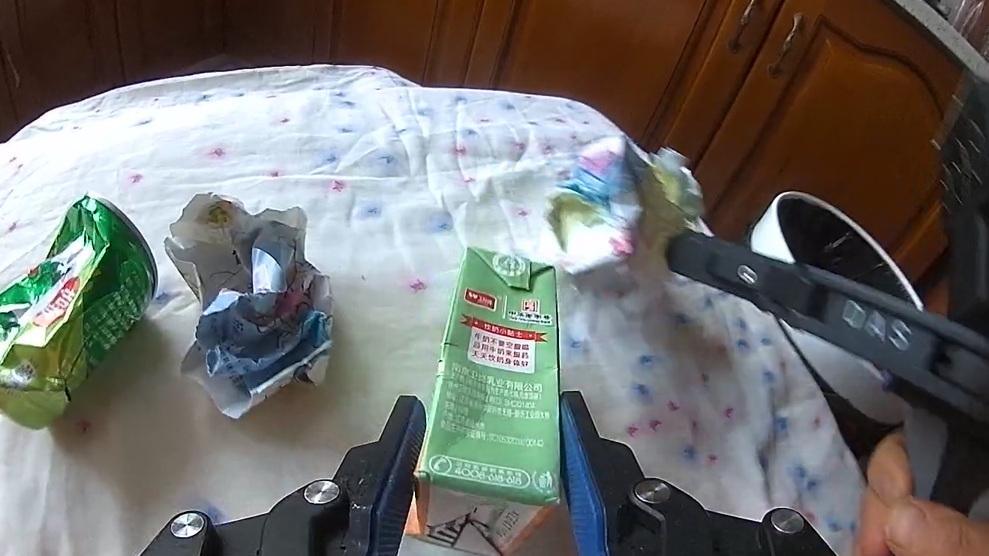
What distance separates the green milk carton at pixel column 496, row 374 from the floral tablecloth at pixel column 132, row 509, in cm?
13.0 cm

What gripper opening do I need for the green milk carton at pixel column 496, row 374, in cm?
3.0 cm

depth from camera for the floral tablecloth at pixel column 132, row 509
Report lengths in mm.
107 mm

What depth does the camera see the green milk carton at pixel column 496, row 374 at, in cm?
11.6 cm

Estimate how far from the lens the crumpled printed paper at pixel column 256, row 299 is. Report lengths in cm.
13.1 cm

